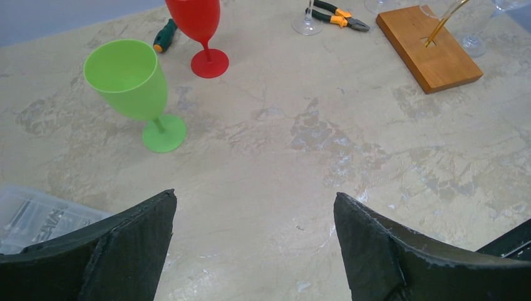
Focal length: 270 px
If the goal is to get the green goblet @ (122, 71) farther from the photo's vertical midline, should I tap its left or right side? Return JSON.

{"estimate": "right"}

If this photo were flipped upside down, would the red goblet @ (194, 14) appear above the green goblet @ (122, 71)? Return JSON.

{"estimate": "no"}

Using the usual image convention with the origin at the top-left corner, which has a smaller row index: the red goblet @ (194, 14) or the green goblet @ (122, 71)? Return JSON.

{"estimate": "the red goblet"}

